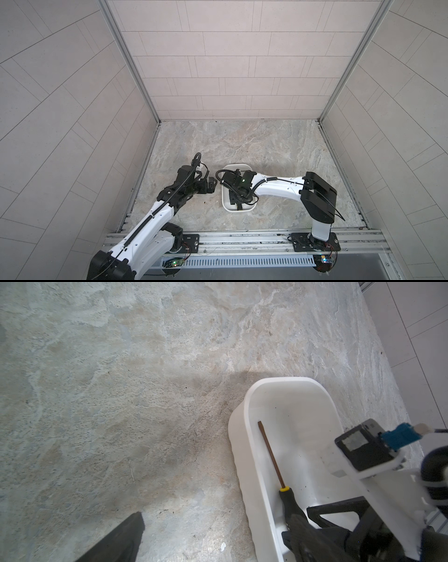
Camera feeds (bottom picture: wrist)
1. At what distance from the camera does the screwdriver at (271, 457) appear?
24.7cm
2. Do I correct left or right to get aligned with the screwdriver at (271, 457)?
right
